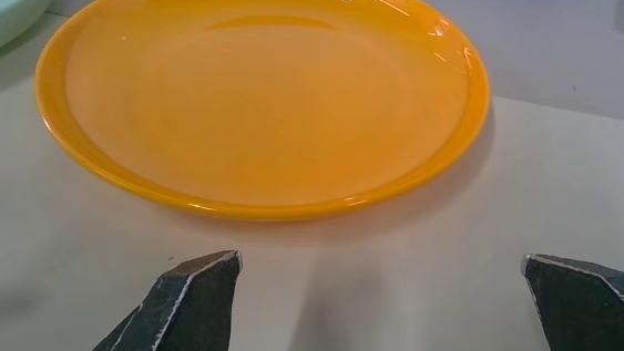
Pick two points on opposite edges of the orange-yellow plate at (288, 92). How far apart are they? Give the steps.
Physical size ≈ 18.4 cm
Edges: (36, 92), (490, 92)
Size in the image = 490 − 36 = 454 px
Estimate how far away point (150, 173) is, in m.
0.160
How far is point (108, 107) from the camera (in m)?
0.182
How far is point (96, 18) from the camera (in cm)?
21.0
